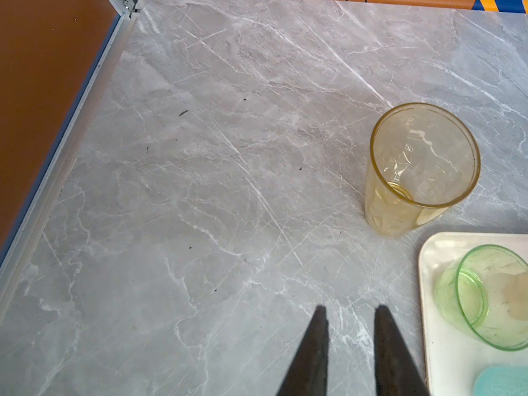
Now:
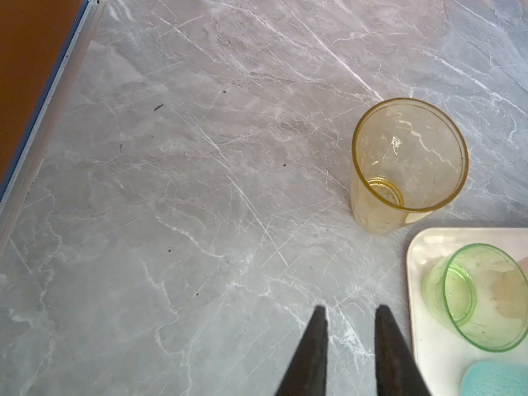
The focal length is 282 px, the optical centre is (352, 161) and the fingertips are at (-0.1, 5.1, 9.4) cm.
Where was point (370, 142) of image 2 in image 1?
[383, 148]
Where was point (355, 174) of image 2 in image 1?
[372, 174]
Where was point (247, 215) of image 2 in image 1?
[264, 216]
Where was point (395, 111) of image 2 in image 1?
[409, 116]
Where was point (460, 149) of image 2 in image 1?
[472, 151]
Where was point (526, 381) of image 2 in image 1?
out of view
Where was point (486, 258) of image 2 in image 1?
[497, 261]
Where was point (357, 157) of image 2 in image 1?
[375, 158]
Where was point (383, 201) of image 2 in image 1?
[399, 196]
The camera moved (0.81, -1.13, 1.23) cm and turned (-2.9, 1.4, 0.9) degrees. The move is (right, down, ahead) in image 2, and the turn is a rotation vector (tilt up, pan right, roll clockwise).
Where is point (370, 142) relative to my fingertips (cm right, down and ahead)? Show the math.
In image 1: (383, 148)
Lens distortion: small
Corrected for the turn = (383, 148) rotated by (2.9, -1.4, -0.9) degrees = (376, 133)
Parallax in y = 133 - 142 = -9 px, too small to triangulate
Estimated depth ≈ 22.1 cm
Right of the camera = (x - centre x) × depth / focal length = (370 - 352) × 22.1 / 282 = 1.4 cm
Down from the camera = (y - centre y) × depth / focal length = (142 - 161) × 22.1 / 282 = -1.5 cm
Offset = (right, down, depth) - fingertips = (1.4, -1.5, 22.1) - (-0.1, 5.1, 9.4) = (1.5, -6.6, 12.7) cm
If I closed now, would that point be between the fingertips? no
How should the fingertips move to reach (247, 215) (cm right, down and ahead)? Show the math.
In image 1: (264, 216)
Lens distortion: small
Corrected for the turn = (264, 216) rotated by (2.9, -1.4, -0.9) degrees = (258, 203)
Parallax in y = 203 - 215 = -12 px
Pixels from centre = 203 - 161 = 42 px
Depth = (focal length × move down - pixels from centre × move ahead) / parallax = (282 × (-1.13) - 42 × 1.23) / (-12) = (-318.66 - 51.66) / (-12) = -370.32 / (-12) = 30.9 cm
Right of the camera ≈ -11.5 cm
Down from the camera ≈ 5.6 cm
Offset = (right, down, depth) - fingertips = (-11.5, 5.6, 30.9) - (-0.1, 5.1, 9.4) = (-11.4, 0.5, 21.5) cm
If I closed now, would that point be between the fingertips? no
